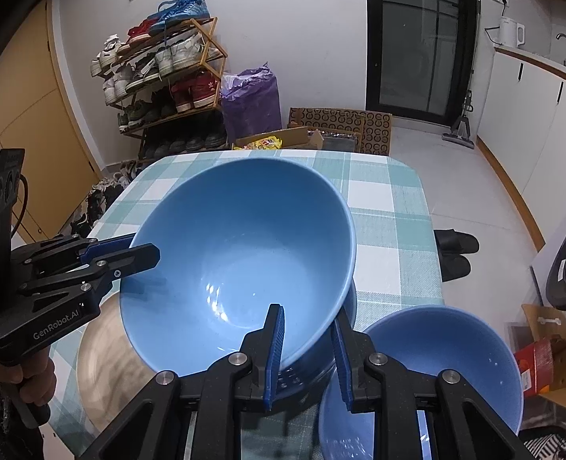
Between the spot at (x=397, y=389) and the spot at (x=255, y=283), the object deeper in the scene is the spot at (x=255, y=283).
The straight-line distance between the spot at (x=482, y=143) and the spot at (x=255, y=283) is 2280mm.
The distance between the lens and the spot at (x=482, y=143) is 1468mm.
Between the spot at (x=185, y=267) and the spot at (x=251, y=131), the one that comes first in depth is the spot at (x=185, y=267).
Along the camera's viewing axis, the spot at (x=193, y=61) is 874mm out.
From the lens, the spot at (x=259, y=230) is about 200mm away.
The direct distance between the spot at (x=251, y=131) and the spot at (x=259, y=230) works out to 978mm.
